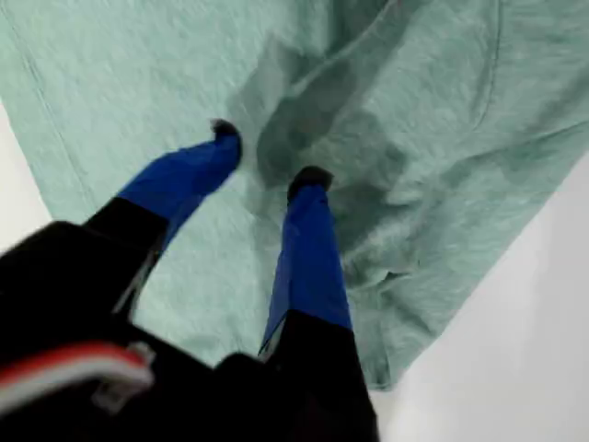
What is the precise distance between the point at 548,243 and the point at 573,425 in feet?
0.356

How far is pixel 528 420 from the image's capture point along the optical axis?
0.242m

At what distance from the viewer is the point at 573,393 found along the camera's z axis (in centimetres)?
22.6

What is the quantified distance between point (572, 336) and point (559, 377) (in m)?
0.026

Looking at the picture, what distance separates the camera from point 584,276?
199 mm

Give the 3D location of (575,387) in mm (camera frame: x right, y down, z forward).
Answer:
(140, 82, 225)

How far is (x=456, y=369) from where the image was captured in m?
0.250

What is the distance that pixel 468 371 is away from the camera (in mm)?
247

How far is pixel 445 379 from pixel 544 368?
51mm

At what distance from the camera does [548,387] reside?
0.230m

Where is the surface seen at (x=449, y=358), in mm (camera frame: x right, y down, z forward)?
(86, 74, 247)

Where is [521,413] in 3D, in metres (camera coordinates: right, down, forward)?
(0.123, 0.103, 0.245)

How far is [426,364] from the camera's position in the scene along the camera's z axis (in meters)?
0.253

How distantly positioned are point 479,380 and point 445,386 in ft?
0.062

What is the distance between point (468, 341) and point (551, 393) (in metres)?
0.048

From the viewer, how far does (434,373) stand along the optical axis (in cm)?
25.5

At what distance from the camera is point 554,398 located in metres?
0.231

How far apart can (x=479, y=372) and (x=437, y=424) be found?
4.9 cm
